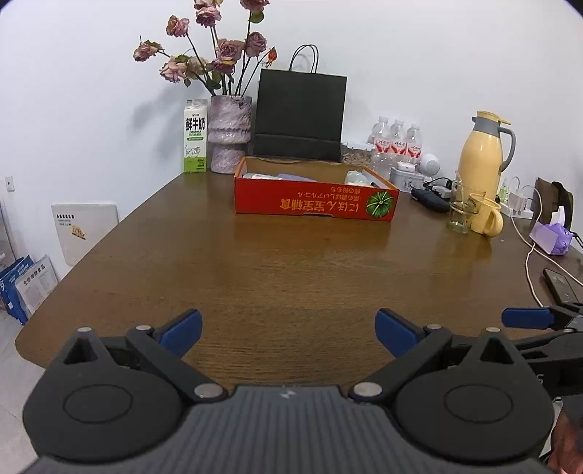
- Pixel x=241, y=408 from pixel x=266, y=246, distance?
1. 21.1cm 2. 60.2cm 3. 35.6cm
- 3
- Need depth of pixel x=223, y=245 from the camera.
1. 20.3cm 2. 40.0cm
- 2
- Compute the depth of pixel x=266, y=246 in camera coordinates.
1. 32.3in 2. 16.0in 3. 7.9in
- 2
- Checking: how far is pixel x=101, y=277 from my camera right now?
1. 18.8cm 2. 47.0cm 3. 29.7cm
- 3
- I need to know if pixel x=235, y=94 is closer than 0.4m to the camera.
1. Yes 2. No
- 2
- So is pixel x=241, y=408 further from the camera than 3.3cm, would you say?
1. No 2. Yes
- 2
